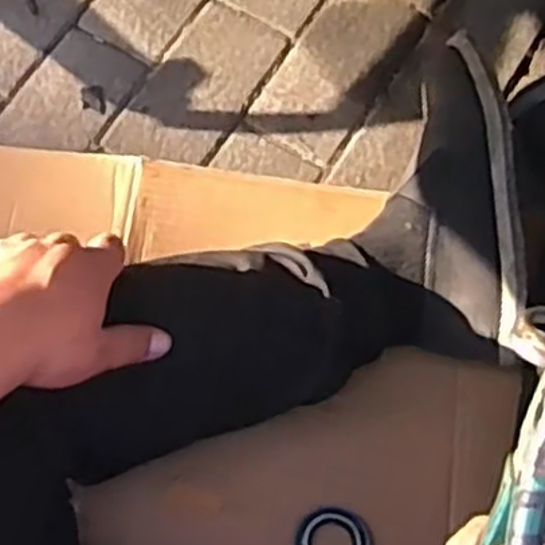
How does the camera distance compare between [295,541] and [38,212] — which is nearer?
[295,541]

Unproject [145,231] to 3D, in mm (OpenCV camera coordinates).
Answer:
(-113, -36, 790)

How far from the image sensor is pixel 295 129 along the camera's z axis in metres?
0.847

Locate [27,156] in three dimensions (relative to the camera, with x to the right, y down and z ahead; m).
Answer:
(-0.226, -0.107, 0.821)

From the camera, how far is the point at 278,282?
2.173 feet

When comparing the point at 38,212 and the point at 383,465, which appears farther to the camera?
the point at 38,212

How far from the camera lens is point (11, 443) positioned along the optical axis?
0.542m

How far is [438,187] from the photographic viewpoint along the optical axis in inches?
28.92

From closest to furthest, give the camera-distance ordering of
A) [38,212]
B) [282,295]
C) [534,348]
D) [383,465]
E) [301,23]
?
[534,348]
[282,295]
[383,465]
[38,212]
[301,23]

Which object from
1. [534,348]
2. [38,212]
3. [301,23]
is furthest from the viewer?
[301,23]

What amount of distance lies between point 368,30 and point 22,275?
47.9 cm

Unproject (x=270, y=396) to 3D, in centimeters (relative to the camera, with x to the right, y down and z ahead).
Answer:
(-0.2, 9.7, 69.9)

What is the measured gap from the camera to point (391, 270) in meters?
0.715

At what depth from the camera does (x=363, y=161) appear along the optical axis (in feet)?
2.744

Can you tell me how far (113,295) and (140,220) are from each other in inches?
7.93

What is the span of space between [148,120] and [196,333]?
0.936 feet

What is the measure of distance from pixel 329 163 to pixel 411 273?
0.166 metres

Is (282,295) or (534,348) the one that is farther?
(282,295)

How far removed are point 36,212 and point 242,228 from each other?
0.614ft

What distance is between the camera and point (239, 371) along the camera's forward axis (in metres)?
0.672

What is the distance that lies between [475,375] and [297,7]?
1.315 feet

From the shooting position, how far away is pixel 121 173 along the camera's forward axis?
2.645ft

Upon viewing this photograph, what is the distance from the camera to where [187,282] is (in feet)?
2.050
